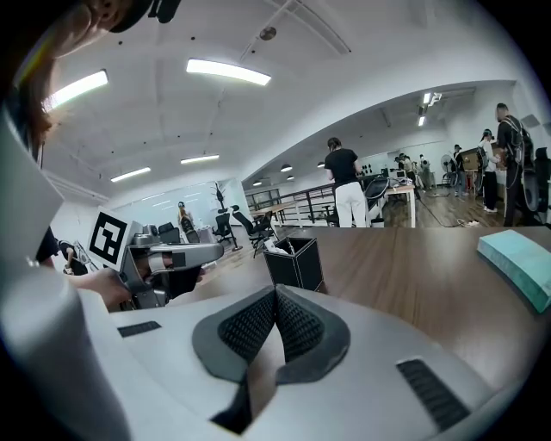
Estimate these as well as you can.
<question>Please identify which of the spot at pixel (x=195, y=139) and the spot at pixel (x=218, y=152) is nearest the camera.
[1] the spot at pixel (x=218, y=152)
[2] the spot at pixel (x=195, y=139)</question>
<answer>[2]</answer>
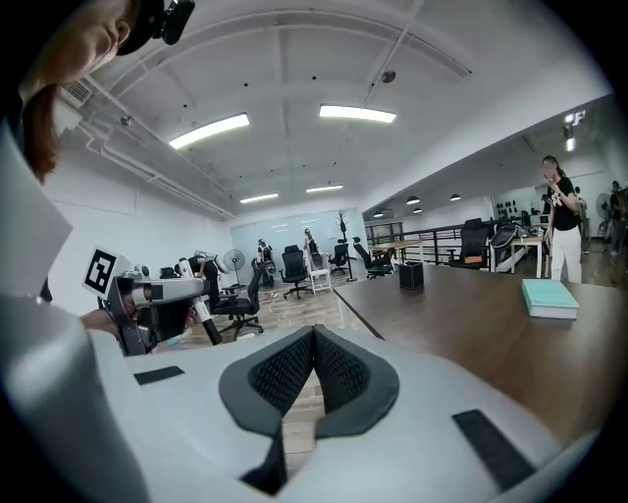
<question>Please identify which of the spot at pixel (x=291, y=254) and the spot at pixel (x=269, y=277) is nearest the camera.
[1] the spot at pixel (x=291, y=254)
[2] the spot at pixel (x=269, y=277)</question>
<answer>[1]</answer>
